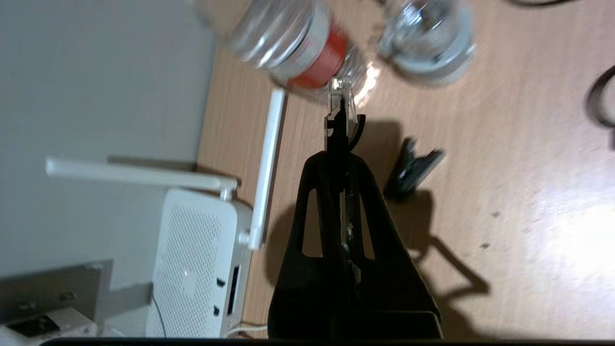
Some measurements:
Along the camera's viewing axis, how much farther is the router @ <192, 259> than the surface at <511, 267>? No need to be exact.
The router @ <192, 259> is 14cm farther back.

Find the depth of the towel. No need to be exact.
I don't see the towel anywhere in the frame.

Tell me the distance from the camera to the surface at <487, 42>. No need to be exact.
The camera is 25cm from the surface at <487, 42>.

